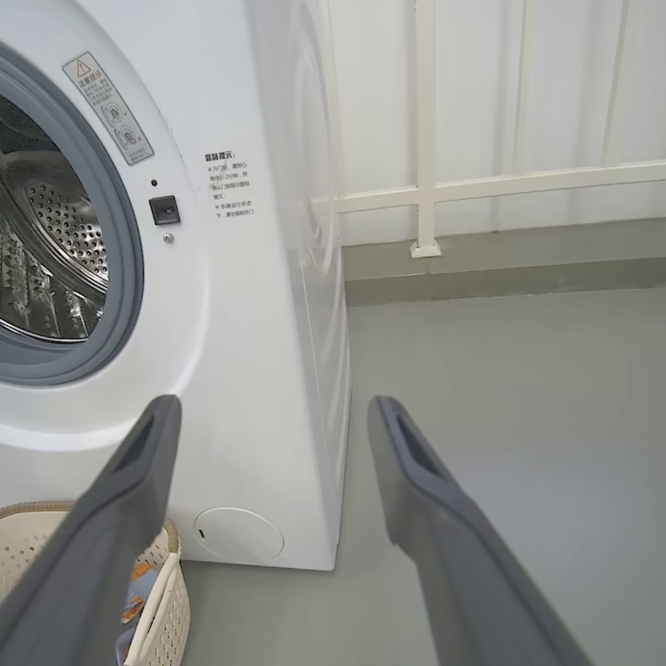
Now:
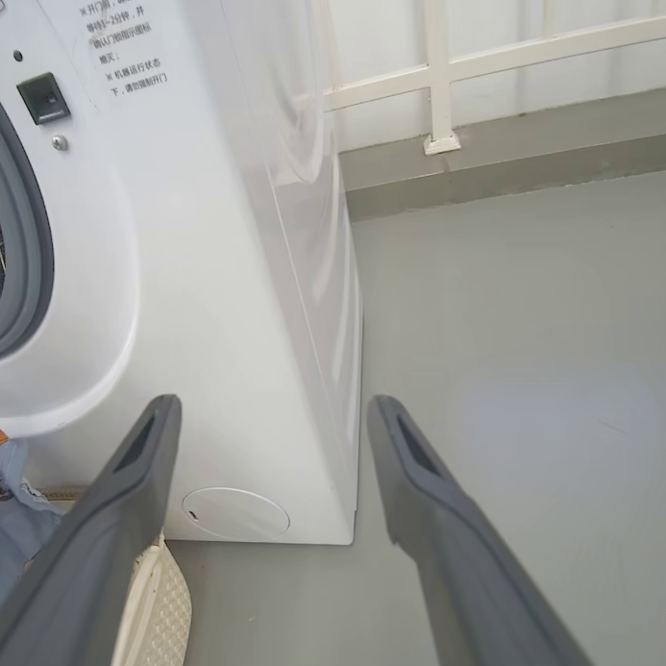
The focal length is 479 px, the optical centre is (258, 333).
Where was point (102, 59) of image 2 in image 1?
[215, 196]
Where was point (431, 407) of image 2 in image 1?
hidden
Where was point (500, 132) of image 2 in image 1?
[476, 244]
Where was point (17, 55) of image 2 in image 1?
[154, 182]
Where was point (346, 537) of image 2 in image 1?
[329, 564]
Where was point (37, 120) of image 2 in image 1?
[156, 222]
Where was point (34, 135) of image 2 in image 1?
[151, 231]
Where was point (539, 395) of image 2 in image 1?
[494, 464]
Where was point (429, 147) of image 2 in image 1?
[414, 251]
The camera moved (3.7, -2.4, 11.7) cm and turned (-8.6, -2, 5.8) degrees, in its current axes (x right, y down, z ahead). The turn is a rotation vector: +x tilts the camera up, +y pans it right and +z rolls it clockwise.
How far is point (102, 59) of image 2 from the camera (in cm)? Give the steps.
Same point in image 1: (215, 196)
Lens distortion: small
With the camera's turn undone = (215, 196) rotated by (8.6, 2, -5.8) degrees = (212, 119)
Shift in x = 212 − 102 = 110 px
Pixels from centre = 212 − 258 = -46 px
Depth = (focal length × move right − pixels from centre × move ahead) ÷ shift = (479 × 3.7 − (-46) × 11.7) ÷ 110 = (1772.3 − (-538.2)) ÷ 110 = 2310.5 ÷ 110 = 21.0 cm
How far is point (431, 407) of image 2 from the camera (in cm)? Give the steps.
Same point in image 1: hidden, so can't triangulate
Estimated depth ≈ 58.5 cm
